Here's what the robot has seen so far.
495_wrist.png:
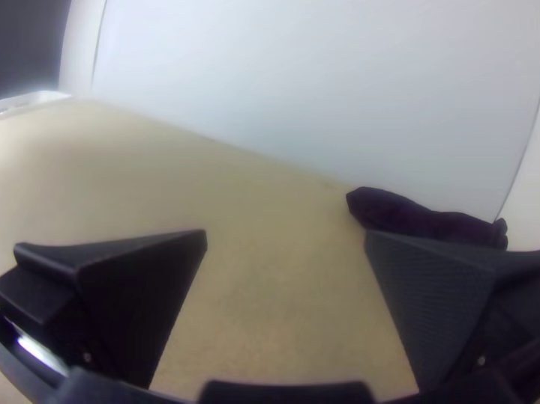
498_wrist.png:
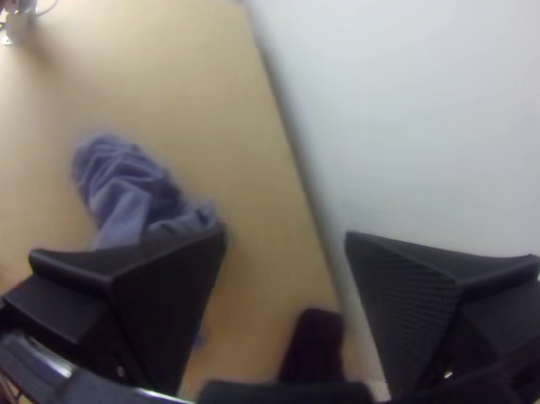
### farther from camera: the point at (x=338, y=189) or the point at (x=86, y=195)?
point at (x=338, y=189)

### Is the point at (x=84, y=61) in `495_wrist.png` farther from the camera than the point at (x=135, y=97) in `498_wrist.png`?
yes

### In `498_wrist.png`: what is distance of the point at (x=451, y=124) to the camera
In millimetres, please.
508

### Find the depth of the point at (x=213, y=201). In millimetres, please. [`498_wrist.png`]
478

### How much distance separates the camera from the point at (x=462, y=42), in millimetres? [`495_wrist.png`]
448

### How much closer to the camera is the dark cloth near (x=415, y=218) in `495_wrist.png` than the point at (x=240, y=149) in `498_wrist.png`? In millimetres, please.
237

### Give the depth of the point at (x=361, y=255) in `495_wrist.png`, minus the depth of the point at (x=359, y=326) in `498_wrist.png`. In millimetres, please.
-462

